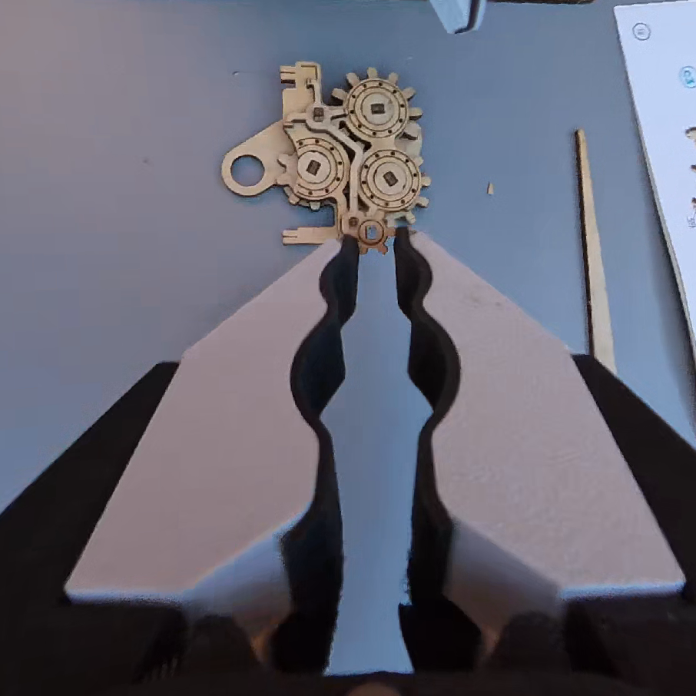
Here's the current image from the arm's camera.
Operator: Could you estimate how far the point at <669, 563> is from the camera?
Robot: approx. 6.7 cm
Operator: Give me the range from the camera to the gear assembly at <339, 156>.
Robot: approx. 18.3 cm
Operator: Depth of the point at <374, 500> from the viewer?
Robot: approx. 19.7 cm
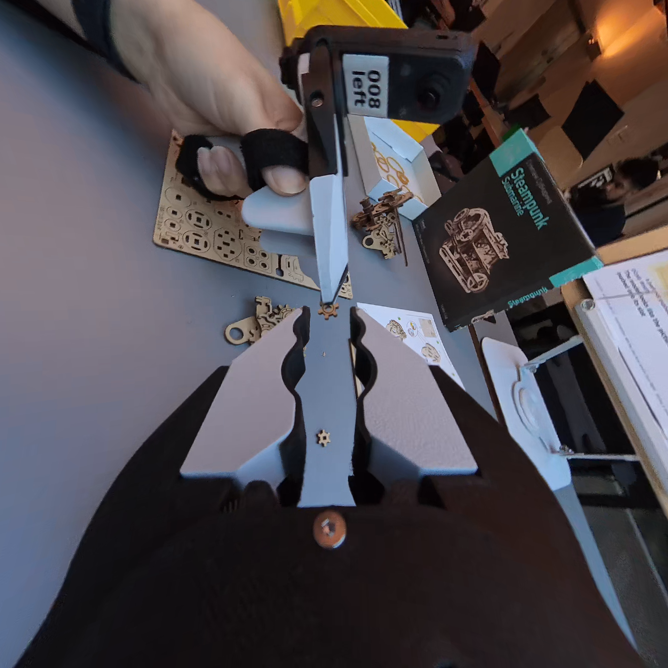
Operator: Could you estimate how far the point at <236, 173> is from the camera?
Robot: approx. 18.1 cm
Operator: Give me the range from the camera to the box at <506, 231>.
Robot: approx. 33.8 cm
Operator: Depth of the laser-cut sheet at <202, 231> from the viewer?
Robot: approx. 21.9 cm
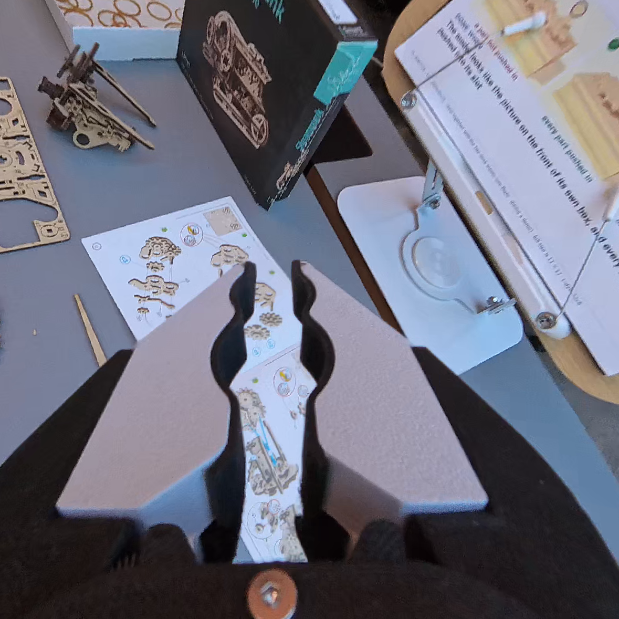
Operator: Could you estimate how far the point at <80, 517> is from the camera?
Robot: approx. 6.1 cm
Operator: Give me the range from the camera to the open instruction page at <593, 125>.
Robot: approx. 28.2 cm
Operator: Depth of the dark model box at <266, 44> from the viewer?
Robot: approx. 31.6 cm
